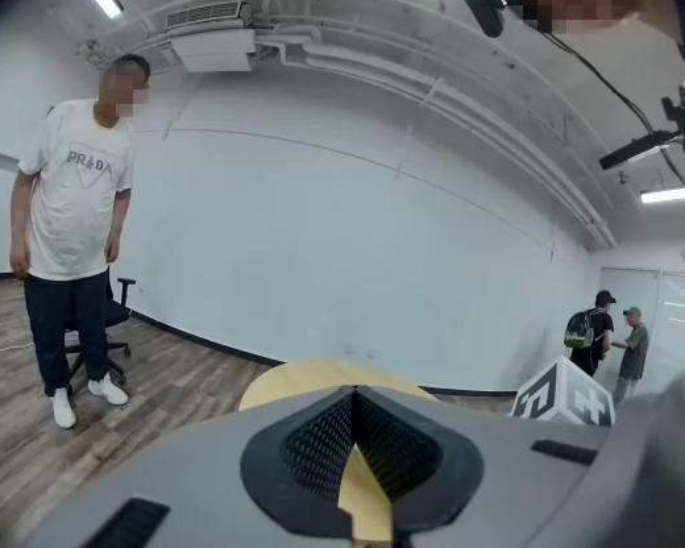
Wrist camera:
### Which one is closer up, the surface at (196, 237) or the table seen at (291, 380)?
The table seen at (291, 380), by the look of it.

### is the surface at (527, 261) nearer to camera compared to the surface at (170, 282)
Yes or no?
no

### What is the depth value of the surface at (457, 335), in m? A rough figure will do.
1.9 meters or so.

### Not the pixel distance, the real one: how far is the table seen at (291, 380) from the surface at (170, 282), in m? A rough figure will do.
That's roughly 2.0 meters.

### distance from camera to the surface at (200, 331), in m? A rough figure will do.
About 1.7 meters.

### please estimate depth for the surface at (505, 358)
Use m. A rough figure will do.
Maybe 2.0 meters.

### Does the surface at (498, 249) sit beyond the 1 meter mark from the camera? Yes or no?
yes

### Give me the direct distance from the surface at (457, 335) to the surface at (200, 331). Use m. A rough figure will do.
It comes to 2.7 meters.

